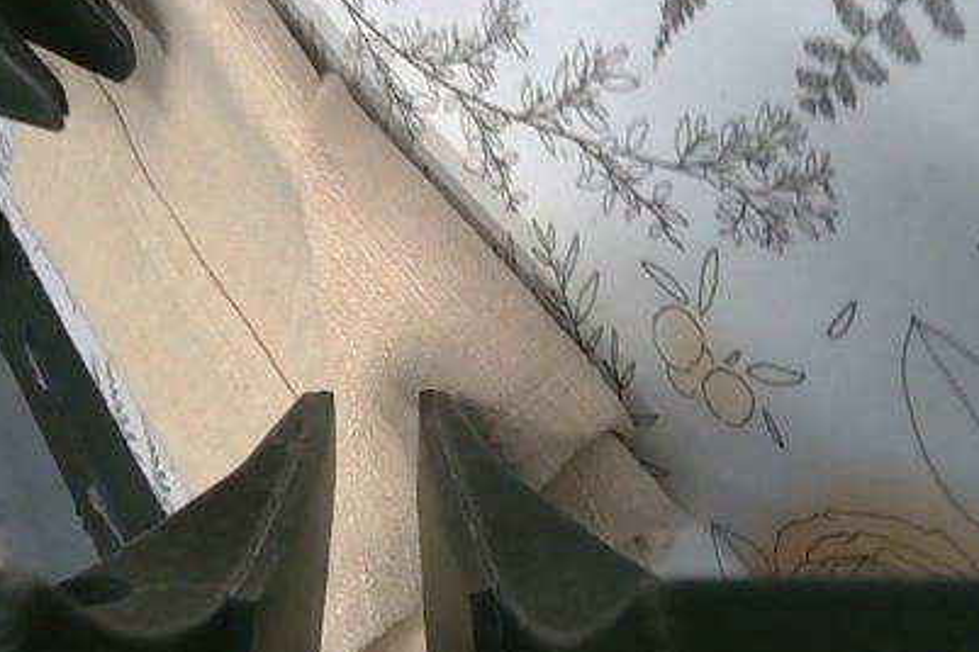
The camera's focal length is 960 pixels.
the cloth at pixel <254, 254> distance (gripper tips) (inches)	3.2
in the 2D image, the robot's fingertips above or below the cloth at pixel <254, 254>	below
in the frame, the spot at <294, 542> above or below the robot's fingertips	below
